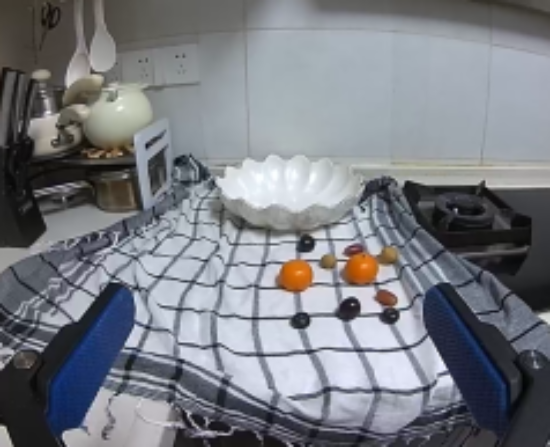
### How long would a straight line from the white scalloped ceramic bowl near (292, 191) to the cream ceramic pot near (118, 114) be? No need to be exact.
40 centimeters.

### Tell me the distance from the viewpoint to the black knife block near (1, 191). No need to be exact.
49 centimeters.

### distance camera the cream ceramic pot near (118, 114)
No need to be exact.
62 centimeters.

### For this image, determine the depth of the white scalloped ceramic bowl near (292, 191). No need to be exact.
75 centimeters.

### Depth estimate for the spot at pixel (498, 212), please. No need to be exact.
54 centimeters.

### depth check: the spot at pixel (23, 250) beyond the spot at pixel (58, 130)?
Nope.

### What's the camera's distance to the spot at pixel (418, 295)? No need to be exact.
42 centimeters.

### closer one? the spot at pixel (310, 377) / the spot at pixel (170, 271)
The spot at pixel (310, 377).

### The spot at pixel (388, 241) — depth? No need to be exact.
54 centimeters.

